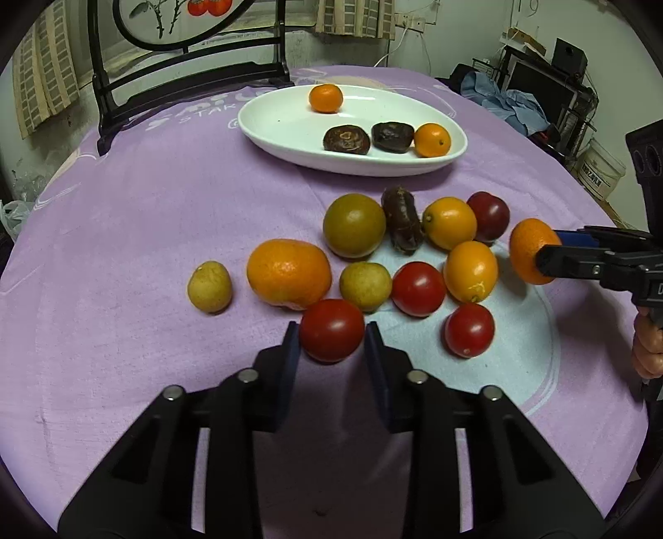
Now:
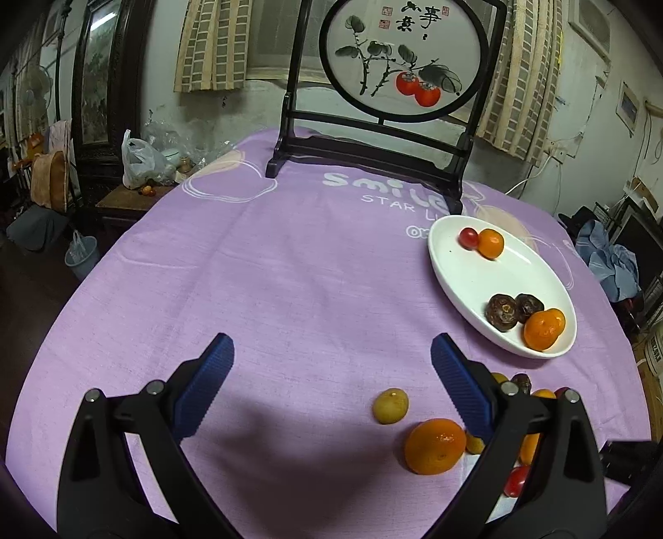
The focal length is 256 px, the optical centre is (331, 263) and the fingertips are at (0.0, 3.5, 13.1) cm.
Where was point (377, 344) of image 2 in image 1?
[193, 231]
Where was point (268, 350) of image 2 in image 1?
[95, 291]
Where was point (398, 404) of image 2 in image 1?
[205, 276]
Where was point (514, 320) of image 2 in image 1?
[365, 144]
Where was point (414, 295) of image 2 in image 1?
[237, 171]
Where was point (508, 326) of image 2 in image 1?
[358, 151]
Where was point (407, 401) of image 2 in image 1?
[223, 271]
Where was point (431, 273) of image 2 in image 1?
[252, 145]
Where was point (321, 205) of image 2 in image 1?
[140, 146]
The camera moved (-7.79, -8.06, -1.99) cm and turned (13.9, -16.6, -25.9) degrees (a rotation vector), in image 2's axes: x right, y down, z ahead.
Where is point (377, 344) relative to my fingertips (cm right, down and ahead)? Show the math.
Same point in image 1: (193, 231)
Lens distortion: too large to triangulate
Depth ≈ 20.9 cm
Right of the camera ≈ 3.9 cm
Down from the camera ≈ 6.9 cm
Offset = (right, down, depth) − fingertips = (3.9, 6.9, 20.9) − (0.0, 3.5, 13.1) = (3.9, 3.4, 7.8) cm
If I closed now, would that point be between the fingertips? no
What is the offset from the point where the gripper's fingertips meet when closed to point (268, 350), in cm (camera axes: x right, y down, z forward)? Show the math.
Same point in image 1: (95, 291)
Lens distortion: too large to triangulate
Depth ≈ 18.7 cm
Right of the camera ≈ -4.9 cm
Down from the camera ≈ 6.8 cm
Offset = (right, down, depth) − fingertips = (-4.9, 6.8, 18.7) − (0.0, 3.5, 13.1) = (-4.9, 3.3, 5.6) cm
If I closed now, would that point be between the fingertips? no
